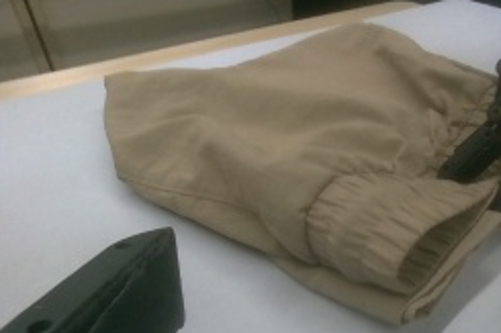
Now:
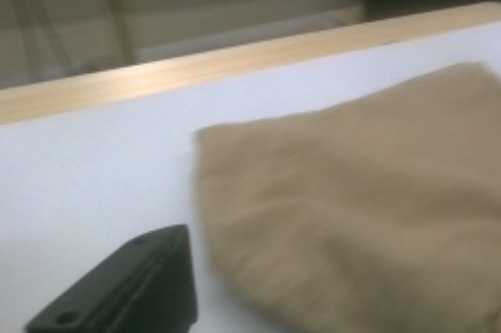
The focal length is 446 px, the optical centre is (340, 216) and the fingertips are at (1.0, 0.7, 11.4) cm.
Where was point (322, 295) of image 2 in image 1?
[204, 192]
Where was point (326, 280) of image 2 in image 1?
[207, 180]
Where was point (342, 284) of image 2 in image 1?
[218, 183]
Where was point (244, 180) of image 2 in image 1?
[148, 110]
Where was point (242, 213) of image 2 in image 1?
[143, 130]
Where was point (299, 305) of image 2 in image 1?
[188, 201]
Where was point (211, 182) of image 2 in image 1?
[119, 113]
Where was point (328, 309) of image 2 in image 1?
[208, 203]
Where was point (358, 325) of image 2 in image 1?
[229, 214]
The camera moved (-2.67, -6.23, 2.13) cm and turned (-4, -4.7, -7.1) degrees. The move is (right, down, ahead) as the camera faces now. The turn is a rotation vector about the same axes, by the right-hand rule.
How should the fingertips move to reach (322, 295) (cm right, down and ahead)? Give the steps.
Match in image 1: (204, 192)
Lens distortion: small
Without the rotation = (204, 192) rotated by (4, 4.7, 7.1) degrees = (248, 147)
Disparity in y = 147 − 295 = -148 px
Pixels from centre = 147 − 216 = -69 px
Depth = (focal length × move down − pixels from centre × move ahead) ÷ disparity = (446 × (-6.23) − (-69) × 2.13) ÷ (-148) = (-2778.58 − (-146.97)) ÷ (-148) = -2631.61 ÷ (-148) = 17.8 cm
Right of the camera = (x − centre x) × depth ÷ focal length = (322 − 340) × 17.8 ÷ 446 = -0.7 cm
Down from the camera = (y − centre y) × depth ÷ focal length = (295 − 216) × 17.8 ÷ 446 = 3.2 cm
Offset = (right, down, depth) − fingertips = (-0.7, 3.2, 17.8) − (1.0, 0.7, 11.4) = (-1.7, 2.5, 6.4) cm
Between the fingers? no
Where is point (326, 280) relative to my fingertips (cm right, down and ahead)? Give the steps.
Match in image 1: (207, 180)
Lens distortion: small
Without the rotation = (207, 180) rotated by (4, 4.7, 7.1) degrees = (252, 136)
Disparity in y = 136 − 280 = -144 px
Pixels from centre = 136 − 216 = -80 px
Depth = (focal length × move down − pixels from centre × move ahead) ÷ disparity = (446 × (-6.23) − (-80) × 2.13) ÷ (-144) = (-2778.58 − (-170.4)) ÷ (-144) = -2608.18 ÷ (-144) = 18.1 cm
Right of the camera = (x − centre x) × depth ÷ focal length = (326 − 340) × 18.1 ÷ 446 = -0.6 cm
Down from the camera = (y − centre y) × depth ÷ focal length = (280 − 216) × 18.1 ÷ 446 = 2.6 cm
Offset = (right, down, depth) − fingertips = (-0.6, 2.6, 18.1) − (1.0, 0.7, 11.4) = (-1.6, 1.9, 6.7) cm
Between the fingers? no
